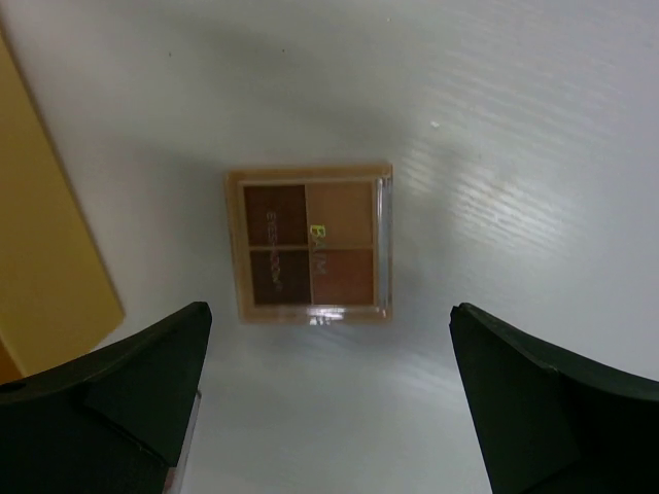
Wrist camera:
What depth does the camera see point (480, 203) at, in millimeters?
~168 mm
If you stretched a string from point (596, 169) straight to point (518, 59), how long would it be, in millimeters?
~54 mm
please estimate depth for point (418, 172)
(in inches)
~6.5 in
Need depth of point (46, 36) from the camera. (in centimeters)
~16.1 cm
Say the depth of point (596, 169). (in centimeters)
~16.1 cm
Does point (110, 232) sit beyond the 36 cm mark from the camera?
no
